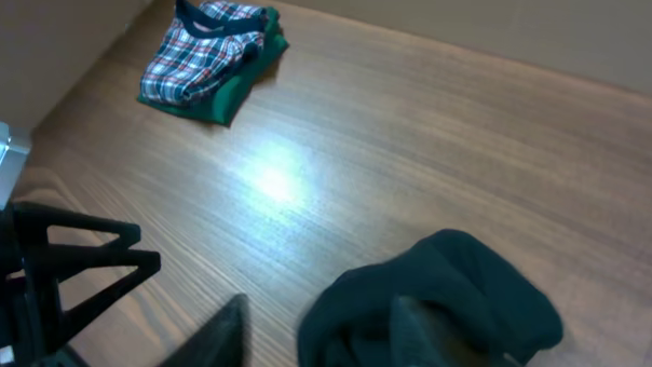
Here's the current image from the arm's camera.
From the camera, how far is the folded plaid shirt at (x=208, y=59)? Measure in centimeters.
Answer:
64 centimeters
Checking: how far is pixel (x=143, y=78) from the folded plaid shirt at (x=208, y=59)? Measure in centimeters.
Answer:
14 centimeters
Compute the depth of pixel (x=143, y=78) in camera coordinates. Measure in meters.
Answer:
0.67 meters
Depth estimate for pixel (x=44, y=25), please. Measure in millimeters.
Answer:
711 millimeters
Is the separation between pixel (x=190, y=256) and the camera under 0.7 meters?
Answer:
yes
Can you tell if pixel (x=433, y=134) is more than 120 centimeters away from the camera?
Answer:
no
